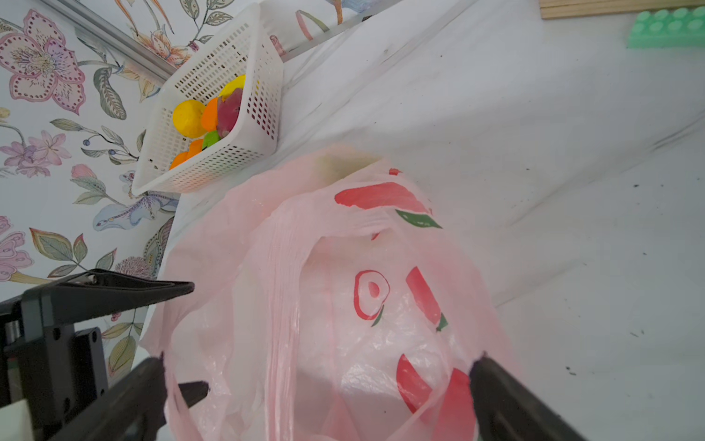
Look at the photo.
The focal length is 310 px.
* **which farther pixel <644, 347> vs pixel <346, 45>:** Pixel <346, 45>.
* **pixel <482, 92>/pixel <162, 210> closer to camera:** Pixel <482, 92>.
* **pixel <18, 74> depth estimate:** 49.0 centimeters.
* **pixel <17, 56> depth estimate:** 48.8 centimeters.
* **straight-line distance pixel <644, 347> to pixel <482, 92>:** 23.5 centimeters.
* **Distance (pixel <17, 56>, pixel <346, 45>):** 60.5 centimeters.
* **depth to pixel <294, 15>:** 53.7 centimeters.
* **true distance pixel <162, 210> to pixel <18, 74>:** 34.8 centimeters.
